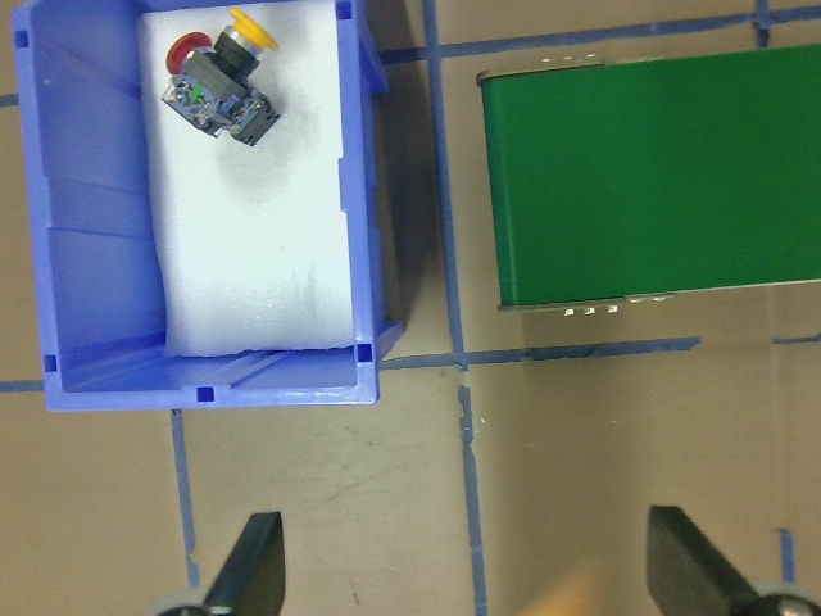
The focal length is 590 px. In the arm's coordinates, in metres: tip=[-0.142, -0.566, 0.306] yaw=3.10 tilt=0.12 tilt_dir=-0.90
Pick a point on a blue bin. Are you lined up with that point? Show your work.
Blue bin: pixel (78, 230)
Where the gripper would land: (465, 373)
Offset right in the picture ≈ -0.240 m
Offset up in the picture ≈ 0.109 m
Picture right, in the arm's axes = (cos(yaw), sin(yaw)) = (cos(3.10), sin(3.10)) = (-0.999, 0.042)
Picture up, in the arm's axes = (-sin(yaw), cos(yaw)) = (-0.042, -0.999)
Move = offset right × picture right + offset up × picture up = -0.240 × (-0.999, 0.042) + 0.109 × (-0.042, -0.999) = (0.235, -0.119) m
New position = tip + move = (-0.142, -0.566) + (0.235, -0.119) = (0.093, -0.685) m
Distance to move = √(0.235² + (-0.119)²) = 0.263 m
Lined up (within 0.02 m)? 0.263 ≥ 0.02, so no
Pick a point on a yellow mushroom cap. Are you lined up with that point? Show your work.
Yellow mushroom cap: pixel (254, 27)
Where the gripper would land: (465, 373)
Offset right in the picture ≈ -0.128 m
Offset up in the picture ≈ 0.236 m
Picture right, in the arm's axes = (cos(yaw), sin(yaw)) = (cos(3.10), sin(3.10)) = (-0.999, 0.042)
Picture up, in the arm's axes = (-sin(yaw), cos(yaw)) = (-0.042, -0.999)
Move = offset right × picture right + offset up × picture up = -0.128 × (-0.999, 0.042) + 0.236 × (-0.042, -0.999) = (0.118, -0.241) m
New position = tip + move = (-0.142, -0.566) + (0.118, -0.241) = (-0.024, -0.807) m
Distance to move = √(0.118² + (-0.241)²) = 0.268 m
Lined up (within 0.02 m)? 0.268 ≥ 0.02, so no
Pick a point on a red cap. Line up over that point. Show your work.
Red cap: pixel (187, 49)
Where the gripper would land: (465, 373)
Offset right in the picture ≈ -0.186 m
Offset up in the picture ≈ 0.237 m
Picture right, in the arm's axes = (cos(yaw), sin(yaw)) = (cos(3.10), sin(3.10)) = (-0.999, 0.042)
Picture up, in the arm's axes = (-sin(yaw), cos(yaw)) = (-0.042, -0.999)
Move = offset right × picture right + offset up × picture up = -0.186 × (-0.999, 0.042) + 0.237 × (-0.042, -0.999) = (0.176, -0.245) m
New position = tip + move = (-0.142, -0.566) + (0.176, -0.245) = (0.034, -0.811) m
Distance to move = √(0.176² + (-0.245)²) = 0.302 m
Lined up already (within 0.02 m)? 0.302 ≥ 0.02, so no
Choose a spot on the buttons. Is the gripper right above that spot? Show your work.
Buttons: pixel (220, 96)
Where the gripper would land: (465, 373)
Offset right in the picture ≈ -0.153 m
Offset up in the picture ≈ 0.194 m
Picture right, in the arm's axes = (cos(yaw), sin(yaw)) = (cos(3.10), sin(3.10)) = (-0.999, 0.042)
Picture up, in the arm's axes = (-sin(yaw), cos(yaw)) = (-0.042, -0.999)
Move = offset right × picture right + offset up × picture up = -0.153 × (-0.999, 0.042) + 0.194 × (-0.042, -0.999) = (0.145, -0.200) m
New position = tip + move = (-0.142, -0.566) + (0.145, -0.200) = (0.003, -0.766) m
Distance to move = √(0.145² + (-0.200)²) = 0.247 m
Lined up (within 0.02 m)? 0.247 ≥ 0.02, so no
